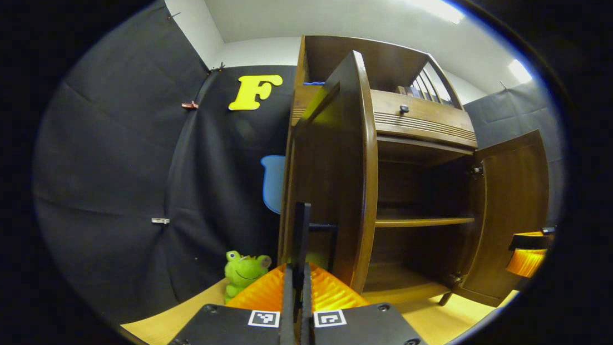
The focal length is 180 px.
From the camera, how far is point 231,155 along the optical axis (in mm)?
840

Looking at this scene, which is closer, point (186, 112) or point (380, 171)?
point (380, 171)

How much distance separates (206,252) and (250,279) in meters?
0.468

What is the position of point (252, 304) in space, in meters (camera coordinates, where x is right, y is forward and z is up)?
(-0.027, 0.065, -0.078)

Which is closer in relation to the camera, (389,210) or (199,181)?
(389,210)

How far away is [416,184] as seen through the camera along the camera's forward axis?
2.296 feet

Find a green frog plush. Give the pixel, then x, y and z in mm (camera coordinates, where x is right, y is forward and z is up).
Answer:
[243, 271], at (-170, 398, -311)

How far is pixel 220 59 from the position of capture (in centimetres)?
119.4

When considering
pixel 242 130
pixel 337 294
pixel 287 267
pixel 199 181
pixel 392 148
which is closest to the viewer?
pixel 337 294

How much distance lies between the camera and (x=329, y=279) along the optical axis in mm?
100

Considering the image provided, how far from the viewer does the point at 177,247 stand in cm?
63.8

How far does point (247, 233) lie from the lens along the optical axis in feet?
2.518

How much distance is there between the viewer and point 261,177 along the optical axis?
83.6cm

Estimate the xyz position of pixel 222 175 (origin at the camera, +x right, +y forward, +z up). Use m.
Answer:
(-0.409, 0.804, -0.011)

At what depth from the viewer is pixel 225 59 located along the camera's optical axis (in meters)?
1.200

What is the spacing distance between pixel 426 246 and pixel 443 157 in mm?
445

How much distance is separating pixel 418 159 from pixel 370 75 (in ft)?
1.893

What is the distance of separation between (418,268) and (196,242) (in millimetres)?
1054
